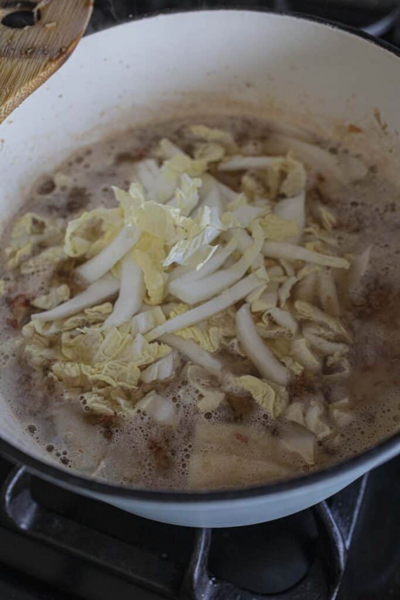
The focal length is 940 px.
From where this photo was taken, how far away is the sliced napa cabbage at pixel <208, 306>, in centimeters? 56.4 centimeters
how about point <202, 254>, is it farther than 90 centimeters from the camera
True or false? false
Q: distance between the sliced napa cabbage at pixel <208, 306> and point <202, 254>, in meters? 0.032 meters
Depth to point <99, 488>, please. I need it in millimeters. 414 millimeters
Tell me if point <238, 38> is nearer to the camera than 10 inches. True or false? false
